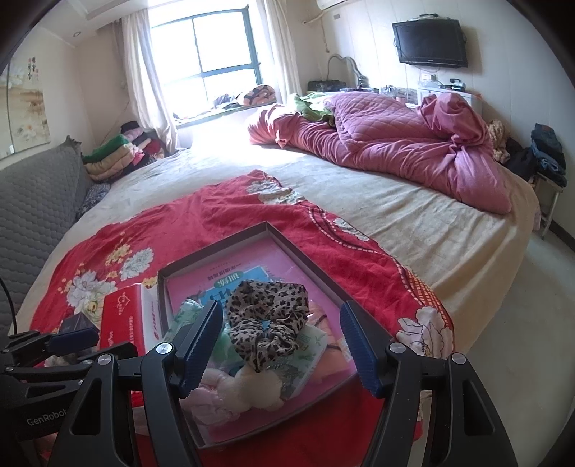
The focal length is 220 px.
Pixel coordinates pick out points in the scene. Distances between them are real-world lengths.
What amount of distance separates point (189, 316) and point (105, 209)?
108.4 cm

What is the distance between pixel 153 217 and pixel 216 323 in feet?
2.069

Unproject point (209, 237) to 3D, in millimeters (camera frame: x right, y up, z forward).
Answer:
(-161, 18, 465)

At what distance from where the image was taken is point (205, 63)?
95.99 inches

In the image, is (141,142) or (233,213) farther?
(141,142)

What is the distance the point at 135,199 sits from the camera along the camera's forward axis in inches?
33.46

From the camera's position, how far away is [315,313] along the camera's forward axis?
249mm

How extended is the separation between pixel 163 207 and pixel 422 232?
72.0 cm

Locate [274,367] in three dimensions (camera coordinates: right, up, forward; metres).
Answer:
(-0.008, -0.111, 0.181)

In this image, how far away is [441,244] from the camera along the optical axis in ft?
1.078

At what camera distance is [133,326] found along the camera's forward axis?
19.7cm

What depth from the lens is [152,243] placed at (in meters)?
0.499

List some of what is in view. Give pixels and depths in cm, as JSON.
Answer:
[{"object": "wide bed", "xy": [413, 230], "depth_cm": 37.1}]

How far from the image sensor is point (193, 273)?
1.205 ft

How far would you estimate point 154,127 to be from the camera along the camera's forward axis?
2.006 metres

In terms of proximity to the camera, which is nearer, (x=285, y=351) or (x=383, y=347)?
(x=383, y=347)

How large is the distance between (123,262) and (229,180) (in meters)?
0.428

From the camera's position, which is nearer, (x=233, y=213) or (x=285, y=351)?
(x=285, y=351)
